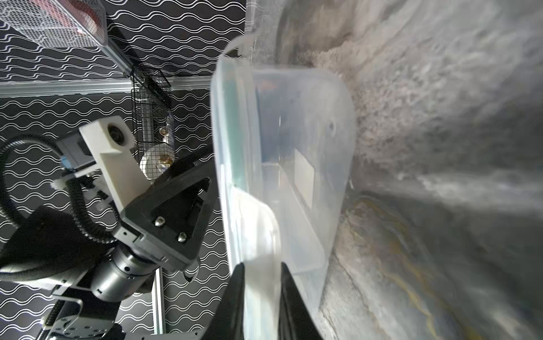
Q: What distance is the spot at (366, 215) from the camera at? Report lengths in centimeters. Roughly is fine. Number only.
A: 9
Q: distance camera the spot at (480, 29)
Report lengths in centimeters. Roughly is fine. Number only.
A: 4
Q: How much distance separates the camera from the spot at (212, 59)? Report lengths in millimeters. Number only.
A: 669
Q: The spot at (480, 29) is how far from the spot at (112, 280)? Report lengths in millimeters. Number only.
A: 307
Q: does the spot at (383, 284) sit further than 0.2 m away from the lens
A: nope
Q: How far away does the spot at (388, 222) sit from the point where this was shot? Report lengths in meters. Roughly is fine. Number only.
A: 0.08
